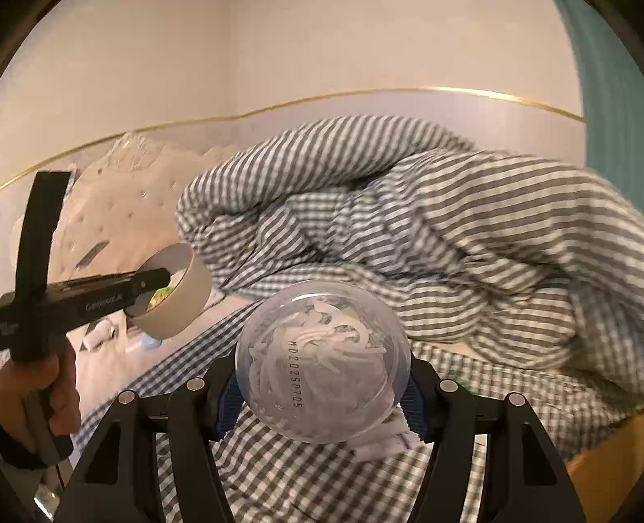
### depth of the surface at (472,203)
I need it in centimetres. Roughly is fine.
Its depth is about 30cm.

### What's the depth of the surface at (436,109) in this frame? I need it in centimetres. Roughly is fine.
The depth is 92cm.

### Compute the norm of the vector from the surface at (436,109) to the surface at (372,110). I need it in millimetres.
Best guess: 322mm.

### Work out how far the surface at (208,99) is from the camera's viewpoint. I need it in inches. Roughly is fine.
The camera is 51in from the surface at (208,99).

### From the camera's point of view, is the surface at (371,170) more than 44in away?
no

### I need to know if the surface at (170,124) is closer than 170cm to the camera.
yes

